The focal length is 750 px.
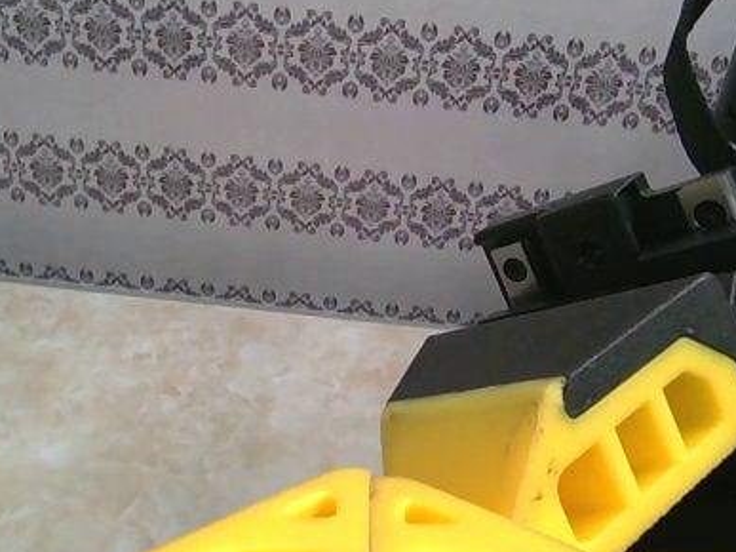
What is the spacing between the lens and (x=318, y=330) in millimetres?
628

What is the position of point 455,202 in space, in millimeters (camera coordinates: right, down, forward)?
(79, -66, 671)

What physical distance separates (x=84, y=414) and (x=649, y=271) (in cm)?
45.4

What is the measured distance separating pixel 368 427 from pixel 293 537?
1.518 ft

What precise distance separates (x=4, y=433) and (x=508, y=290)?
0.427 metres

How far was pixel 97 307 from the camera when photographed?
624 mm

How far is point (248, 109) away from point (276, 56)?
5.4cm

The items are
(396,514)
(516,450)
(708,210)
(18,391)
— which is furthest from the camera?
(18,391)

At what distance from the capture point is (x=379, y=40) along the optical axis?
23.76 inches

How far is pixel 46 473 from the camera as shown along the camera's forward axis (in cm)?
46.5

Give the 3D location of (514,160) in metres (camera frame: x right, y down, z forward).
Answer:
(0.128, -0.101, 0.648)

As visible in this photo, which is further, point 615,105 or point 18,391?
point 615,105

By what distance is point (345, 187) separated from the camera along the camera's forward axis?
0.669m

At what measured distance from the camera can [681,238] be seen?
0.145m

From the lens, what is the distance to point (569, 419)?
4.04 inches

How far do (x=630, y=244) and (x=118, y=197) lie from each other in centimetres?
61.0

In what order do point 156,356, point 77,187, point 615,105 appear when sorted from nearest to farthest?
point 156,356
point 615,105
point 77,187

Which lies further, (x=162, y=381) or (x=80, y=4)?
(x=80, y=4)

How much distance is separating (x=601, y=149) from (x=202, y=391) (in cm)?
38.5

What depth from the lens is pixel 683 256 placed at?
0.456ft

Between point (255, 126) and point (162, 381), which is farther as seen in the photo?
point (255, 126)

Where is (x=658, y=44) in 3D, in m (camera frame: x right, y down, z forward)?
(0.235, -0.187, 0.593)

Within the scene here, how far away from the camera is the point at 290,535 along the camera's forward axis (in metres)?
0.075
